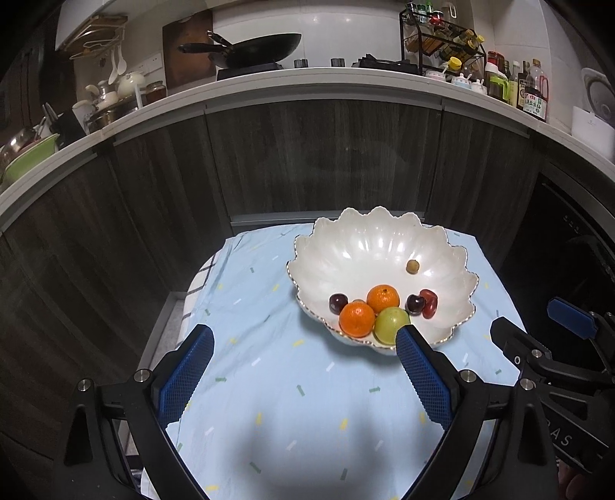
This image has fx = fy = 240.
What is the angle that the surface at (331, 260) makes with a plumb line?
49 deg
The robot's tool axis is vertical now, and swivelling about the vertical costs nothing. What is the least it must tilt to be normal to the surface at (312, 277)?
51 deg
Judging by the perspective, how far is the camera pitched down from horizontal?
39 deg
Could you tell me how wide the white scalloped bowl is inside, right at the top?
26.9 cm
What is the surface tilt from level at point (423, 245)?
52 deg
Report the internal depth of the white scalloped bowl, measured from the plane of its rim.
6.3 cm
